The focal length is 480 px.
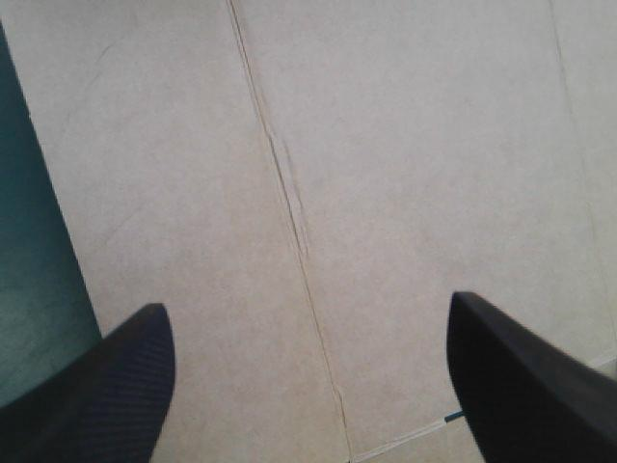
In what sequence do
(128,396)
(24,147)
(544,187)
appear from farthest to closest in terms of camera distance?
(544,187) > (24,147) > (128,396)

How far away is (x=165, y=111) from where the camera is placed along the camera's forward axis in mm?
238

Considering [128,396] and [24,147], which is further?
[24,147]

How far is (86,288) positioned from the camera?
0.770 feet

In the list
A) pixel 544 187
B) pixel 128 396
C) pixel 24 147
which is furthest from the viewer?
pixel 544 187

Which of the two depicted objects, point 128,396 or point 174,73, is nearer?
point 128,396

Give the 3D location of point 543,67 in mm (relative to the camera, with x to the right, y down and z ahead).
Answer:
(139, -82, 280)

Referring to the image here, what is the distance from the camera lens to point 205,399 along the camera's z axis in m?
0.250

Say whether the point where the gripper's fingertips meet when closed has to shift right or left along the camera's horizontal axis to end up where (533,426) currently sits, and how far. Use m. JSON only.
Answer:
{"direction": "right", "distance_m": 0.036}

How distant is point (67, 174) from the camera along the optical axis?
0.230 metres

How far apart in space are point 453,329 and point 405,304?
0.159 metres

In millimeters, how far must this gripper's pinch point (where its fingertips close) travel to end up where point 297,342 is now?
144

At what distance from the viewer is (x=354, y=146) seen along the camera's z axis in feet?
0.848

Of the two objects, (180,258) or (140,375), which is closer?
(140,375)

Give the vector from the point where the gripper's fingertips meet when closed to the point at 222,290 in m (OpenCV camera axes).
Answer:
(-0.045, 0.012, 0.128)

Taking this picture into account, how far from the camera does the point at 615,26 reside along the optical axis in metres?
0.290

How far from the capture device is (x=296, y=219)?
254mm

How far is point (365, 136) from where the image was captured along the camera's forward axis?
260mm

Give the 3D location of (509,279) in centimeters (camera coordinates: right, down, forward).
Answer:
(12.0, 4.2, 28.2)

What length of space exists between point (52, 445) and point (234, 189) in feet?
0.610

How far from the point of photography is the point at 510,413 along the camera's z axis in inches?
3.49

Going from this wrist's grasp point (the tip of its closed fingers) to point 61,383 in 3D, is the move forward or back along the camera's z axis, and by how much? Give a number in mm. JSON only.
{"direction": "back", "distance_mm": 38}

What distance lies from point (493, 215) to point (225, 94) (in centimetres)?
16.6

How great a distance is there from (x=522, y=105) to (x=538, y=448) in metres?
0.239

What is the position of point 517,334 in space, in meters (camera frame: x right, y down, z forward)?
(0.041, 0.025, 0.094)

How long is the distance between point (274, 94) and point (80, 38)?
9.5 centimetres

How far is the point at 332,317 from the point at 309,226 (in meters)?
0.052
